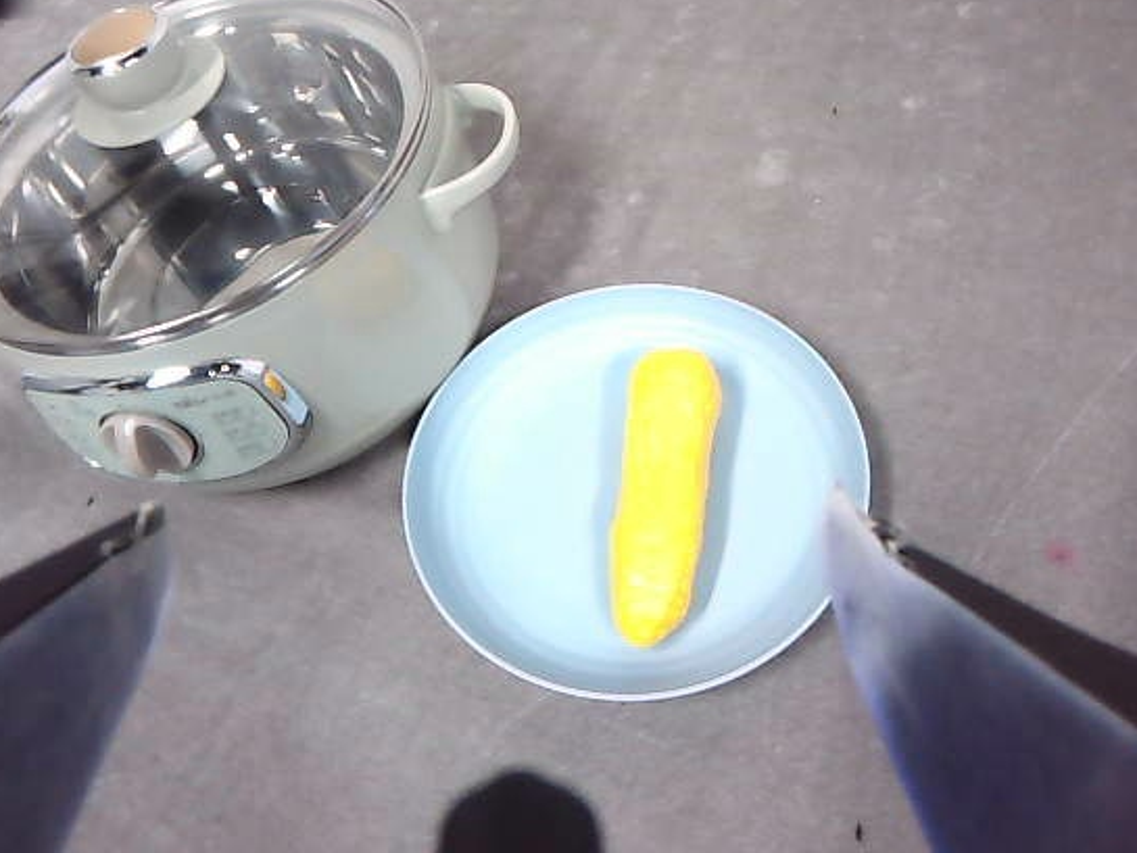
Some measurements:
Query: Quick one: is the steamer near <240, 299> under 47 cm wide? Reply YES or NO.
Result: YES.
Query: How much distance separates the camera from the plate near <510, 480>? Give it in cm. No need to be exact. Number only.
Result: 44
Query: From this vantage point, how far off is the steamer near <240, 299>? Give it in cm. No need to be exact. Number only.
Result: 36
